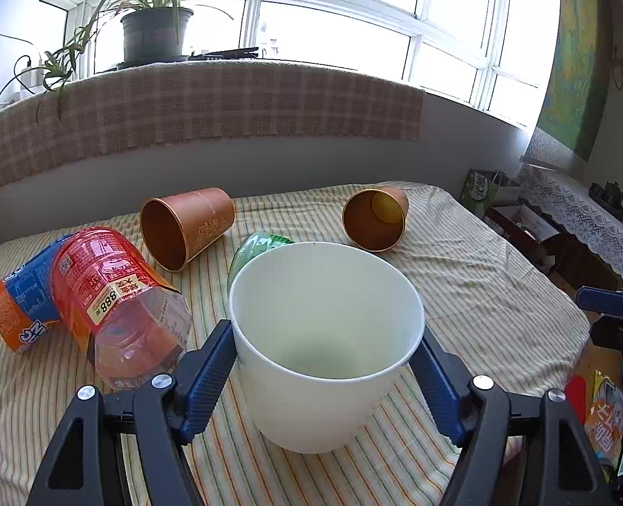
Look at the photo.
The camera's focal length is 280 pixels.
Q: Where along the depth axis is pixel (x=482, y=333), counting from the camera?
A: 0.234 m
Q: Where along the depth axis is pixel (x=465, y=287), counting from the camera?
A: 0.286 m
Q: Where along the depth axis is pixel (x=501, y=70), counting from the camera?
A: 1.310 m
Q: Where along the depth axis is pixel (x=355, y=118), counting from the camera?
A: 0.494 m
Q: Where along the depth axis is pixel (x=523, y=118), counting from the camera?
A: 1.331 m
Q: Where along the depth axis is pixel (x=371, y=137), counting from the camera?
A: 0.534 m
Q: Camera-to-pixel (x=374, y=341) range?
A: 0.133 m
